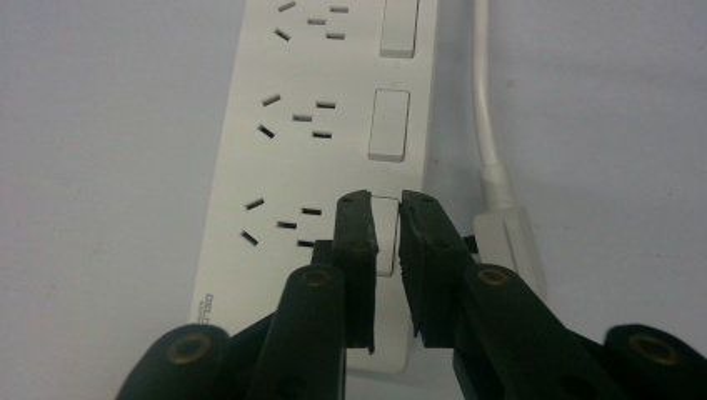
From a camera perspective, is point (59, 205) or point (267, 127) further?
point (59, 205)

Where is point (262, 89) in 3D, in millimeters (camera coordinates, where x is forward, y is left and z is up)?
(153, 38, 47)

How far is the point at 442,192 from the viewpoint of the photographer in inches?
6.41

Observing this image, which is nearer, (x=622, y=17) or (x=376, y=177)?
(x=376, y=177)

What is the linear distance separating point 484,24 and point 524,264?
0.10 meters

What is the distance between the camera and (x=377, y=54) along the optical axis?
0.15 m

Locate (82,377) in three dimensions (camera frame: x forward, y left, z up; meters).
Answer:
(0.165, 0.124, -0.082)

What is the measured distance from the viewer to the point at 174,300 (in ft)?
0.55

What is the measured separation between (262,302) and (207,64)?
12.6 cm

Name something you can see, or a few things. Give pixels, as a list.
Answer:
- white round cable (486,125)

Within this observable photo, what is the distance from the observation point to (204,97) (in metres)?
0.18

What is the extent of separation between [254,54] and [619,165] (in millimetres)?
166

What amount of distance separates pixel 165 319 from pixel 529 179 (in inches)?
6.94

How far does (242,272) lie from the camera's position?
141 mm

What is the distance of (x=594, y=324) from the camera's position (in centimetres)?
14.8

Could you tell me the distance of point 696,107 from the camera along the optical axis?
0.521 ft

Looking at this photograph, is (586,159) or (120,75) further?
(120,75)

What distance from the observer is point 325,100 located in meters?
0.15
